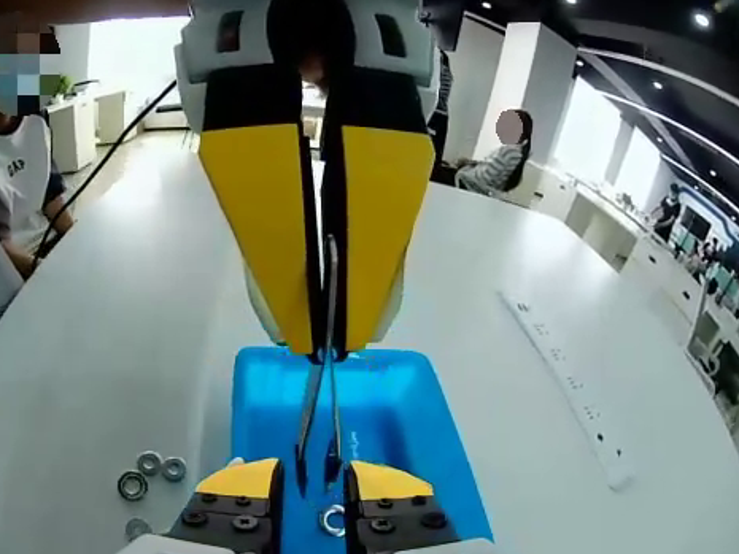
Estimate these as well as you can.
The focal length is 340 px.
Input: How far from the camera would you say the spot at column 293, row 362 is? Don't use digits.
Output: One hundred eighty-seven millimetres
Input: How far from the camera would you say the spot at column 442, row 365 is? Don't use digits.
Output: Two hundred eighty-eight millimetres
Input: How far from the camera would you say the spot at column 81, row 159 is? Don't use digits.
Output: Two thousand one hundred sixty-seven millimetres
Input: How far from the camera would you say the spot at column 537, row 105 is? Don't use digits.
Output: Three thousand three hundred ninety-five millimetres
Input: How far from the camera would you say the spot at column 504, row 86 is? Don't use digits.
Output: Three thousand five hundred twenty-four millimetres
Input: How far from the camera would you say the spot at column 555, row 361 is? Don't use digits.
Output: Three hundred forty-one millimetres
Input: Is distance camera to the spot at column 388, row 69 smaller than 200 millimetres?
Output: Yes
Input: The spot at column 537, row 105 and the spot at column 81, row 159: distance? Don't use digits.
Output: Five thousand twelve millimetres
